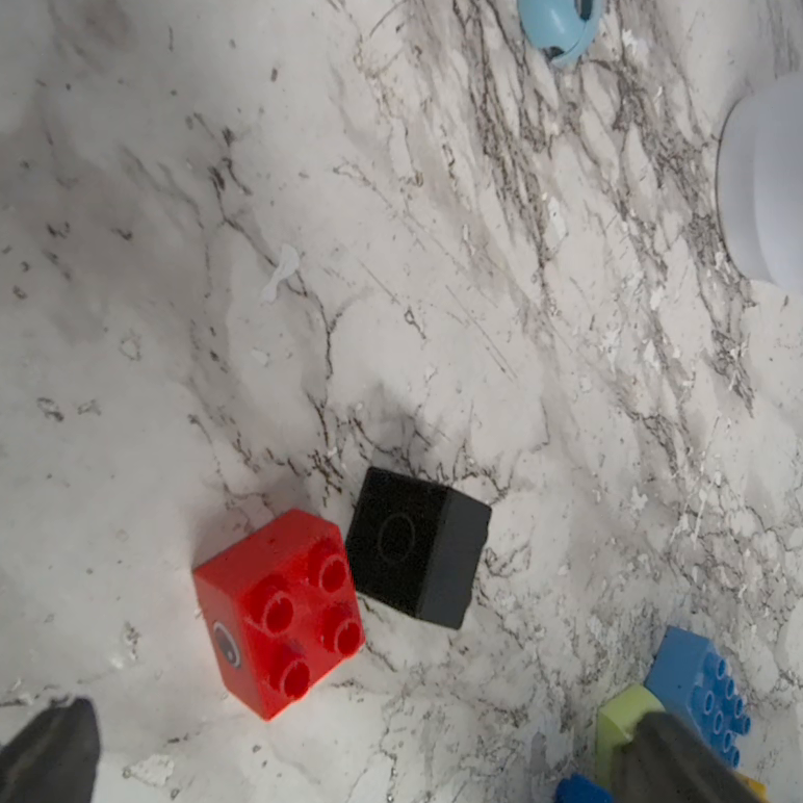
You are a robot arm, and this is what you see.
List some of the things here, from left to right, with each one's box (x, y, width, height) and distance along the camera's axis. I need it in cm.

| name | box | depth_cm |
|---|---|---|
| red toy block | [193, 510, 171, 211] | 16.0 |
| black toy block | [345, 467, 146, 162] | 18.4 |
| blue toy block | [643, 627, 108, 142] | 30.9 |

